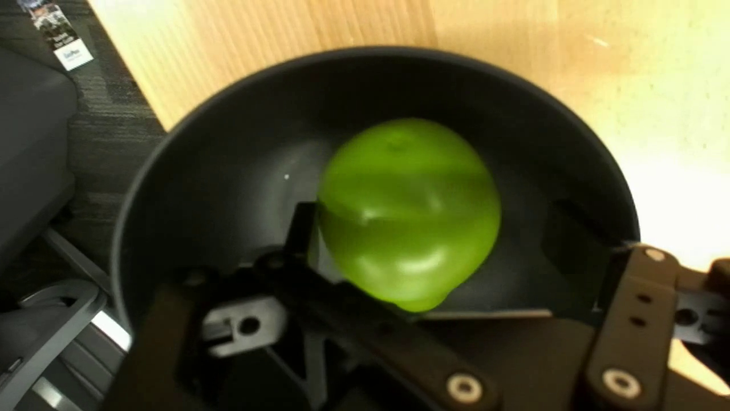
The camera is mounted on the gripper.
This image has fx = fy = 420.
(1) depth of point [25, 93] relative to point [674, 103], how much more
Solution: Around 76.5cm
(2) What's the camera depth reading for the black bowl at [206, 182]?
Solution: Around 16.0cm
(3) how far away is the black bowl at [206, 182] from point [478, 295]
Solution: Around 13.3cm
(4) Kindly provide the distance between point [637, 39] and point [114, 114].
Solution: Around 125.9cm
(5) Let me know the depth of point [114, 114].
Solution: Around 112.3cm
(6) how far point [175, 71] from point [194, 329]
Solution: Around 12.2cm
